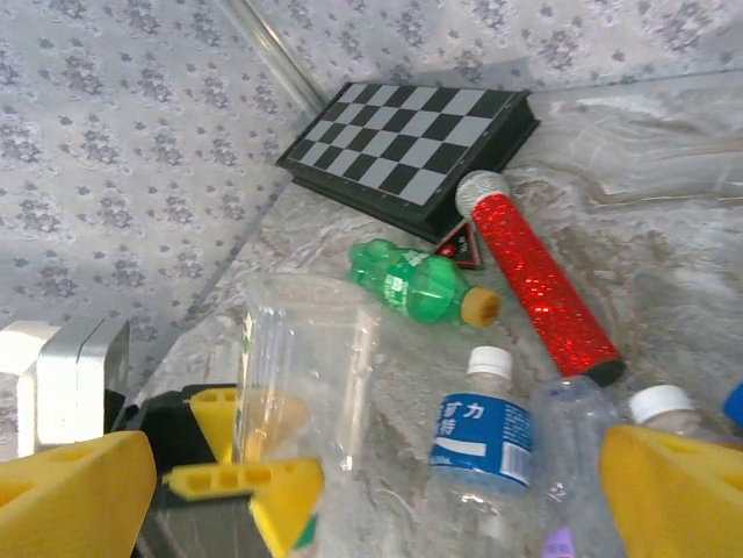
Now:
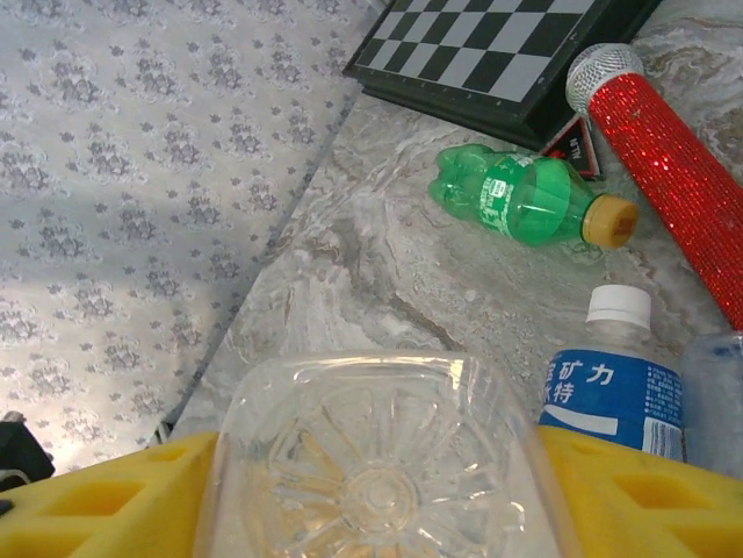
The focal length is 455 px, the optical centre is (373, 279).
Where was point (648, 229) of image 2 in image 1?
[513, 308]
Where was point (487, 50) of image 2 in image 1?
[398, 162]
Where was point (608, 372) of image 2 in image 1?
[480, 409]
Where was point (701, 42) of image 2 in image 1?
[547, 178]
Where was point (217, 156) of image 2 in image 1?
[149, 223]
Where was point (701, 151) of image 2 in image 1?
[546, 254]
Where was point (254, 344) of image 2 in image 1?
hidden
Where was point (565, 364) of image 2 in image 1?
[450, 405]
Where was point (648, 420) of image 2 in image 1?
[506, 444]
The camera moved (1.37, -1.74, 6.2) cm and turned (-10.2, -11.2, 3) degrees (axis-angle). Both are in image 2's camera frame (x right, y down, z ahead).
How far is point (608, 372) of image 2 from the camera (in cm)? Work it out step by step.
In image 1: (480, 409)
Lens distortion: small
Corrected for the turn = (480, 409) rotated by (10.2, 11.2, -3) degrees = (579, 322)
Parallax in y = 322 - 372 = -50 px
Pixels from centre = 322 - 279 = 43 px
Depth = (focal length × move down - pixels from centre × move ahead) / parallax = (455 × (-1.74) - 43 × 6.2) / (-50) = (-791.7 - 266.6) / (-50) = -1058.3 / (-50) = 21.2 cm
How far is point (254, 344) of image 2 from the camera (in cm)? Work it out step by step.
In image 1: hidden, so can't triangulate
Depth by eye ≈ 57.3 cm
